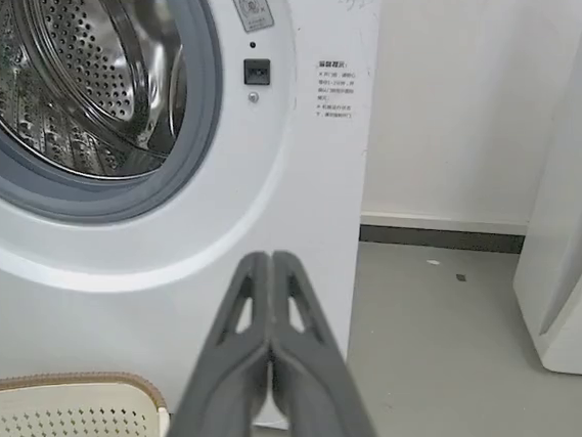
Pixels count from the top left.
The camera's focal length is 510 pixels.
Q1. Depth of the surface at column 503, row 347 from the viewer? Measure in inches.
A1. 31.8

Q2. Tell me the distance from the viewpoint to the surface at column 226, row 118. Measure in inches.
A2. 17.8

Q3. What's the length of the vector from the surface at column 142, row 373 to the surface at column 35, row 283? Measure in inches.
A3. 6.7

